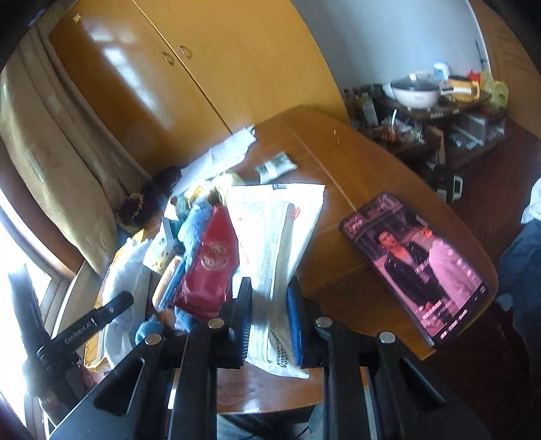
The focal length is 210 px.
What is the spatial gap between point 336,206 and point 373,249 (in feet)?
0.290

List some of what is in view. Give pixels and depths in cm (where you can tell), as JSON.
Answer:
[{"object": "cluttered side table", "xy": [457, 106]}, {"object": "white printed packet", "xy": [273, 244], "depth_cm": 11.8}, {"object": "phone", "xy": [416, 267], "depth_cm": 14.2}, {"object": "red pouch", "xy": [207, 264], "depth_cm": 23.1}]

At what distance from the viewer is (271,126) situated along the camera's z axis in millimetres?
607

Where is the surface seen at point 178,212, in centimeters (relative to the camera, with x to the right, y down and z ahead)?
(-15.7, -2.7, 33.4)

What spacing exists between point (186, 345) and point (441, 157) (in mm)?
1277

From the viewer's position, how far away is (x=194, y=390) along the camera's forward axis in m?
0.041

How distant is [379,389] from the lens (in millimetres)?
46

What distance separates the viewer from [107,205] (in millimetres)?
519

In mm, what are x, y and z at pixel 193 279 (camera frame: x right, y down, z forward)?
(-88, 60, 224)

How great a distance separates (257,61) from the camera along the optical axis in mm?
537

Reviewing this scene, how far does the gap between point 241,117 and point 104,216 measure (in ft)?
1.896

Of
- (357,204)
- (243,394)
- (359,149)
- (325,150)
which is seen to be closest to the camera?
(243,394)

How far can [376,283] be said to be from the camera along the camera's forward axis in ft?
0.542

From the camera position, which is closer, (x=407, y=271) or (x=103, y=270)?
(x=407, y=271)

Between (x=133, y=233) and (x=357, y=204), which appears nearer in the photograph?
(x=357, y=204)

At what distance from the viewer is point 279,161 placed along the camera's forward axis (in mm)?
377

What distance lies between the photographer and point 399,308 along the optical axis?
0.457ft

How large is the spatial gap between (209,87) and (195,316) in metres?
0.708
